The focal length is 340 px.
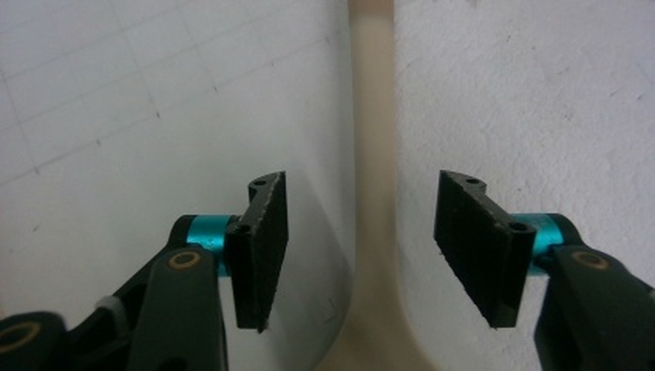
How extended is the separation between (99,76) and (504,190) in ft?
0.53

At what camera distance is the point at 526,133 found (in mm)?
127

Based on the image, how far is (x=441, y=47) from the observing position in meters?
0.13

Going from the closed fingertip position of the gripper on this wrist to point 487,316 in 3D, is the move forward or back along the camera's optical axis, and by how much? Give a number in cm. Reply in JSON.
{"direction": "back", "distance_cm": 3.8}

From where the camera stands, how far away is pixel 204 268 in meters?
0.06

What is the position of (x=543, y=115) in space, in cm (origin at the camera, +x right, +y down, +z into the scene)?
(8.3, -2.7, 12.9)

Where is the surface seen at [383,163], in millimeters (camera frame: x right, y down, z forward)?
(21, -8, 125)

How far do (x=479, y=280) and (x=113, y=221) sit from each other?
121mm

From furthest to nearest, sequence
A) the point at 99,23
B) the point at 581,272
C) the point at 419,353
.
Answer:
the point at 99,23, the point at 419,353, the point at 581,272

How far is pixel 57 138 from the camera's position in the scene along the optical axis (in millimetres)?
126

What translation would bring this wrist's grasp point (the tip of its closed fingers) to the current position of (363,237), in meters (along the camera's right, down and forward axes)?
(0.004, 0.012, 0.007)

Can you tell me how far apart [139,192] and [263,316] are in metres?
0.08

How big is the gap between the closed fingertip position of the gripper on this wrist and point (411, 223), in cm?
2.4

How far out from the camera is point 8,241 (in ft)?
0.39

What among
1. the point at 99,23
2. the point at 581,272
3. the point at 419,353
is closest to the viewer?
the point at 581,272

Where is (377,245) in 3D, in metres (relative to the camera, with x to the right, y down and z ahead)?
(0.018, 0.021, 0.119)

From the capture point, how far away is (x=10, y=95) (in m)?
0.13

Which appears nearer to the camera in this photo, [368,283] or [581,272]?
[581,272]

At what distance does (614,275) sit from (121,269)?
5.43 inches

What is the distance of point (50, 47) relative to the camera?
0.13 m

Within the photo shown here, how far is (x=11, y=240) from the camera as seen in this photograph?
0.12 m

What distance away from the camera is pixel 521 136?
127 millimetres

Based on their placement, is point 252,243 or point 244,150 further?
point 244,150

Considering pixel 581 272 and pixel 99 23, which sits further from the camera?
pixel 99 23

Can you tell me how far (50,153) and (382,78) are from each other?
5.08 inches

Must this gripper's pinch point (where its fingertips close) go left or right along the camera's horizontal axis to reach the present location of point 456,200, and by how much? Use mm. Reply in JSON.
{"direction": "right", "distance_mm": 24}

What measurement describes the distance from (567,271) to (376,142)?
7.6 centimetres
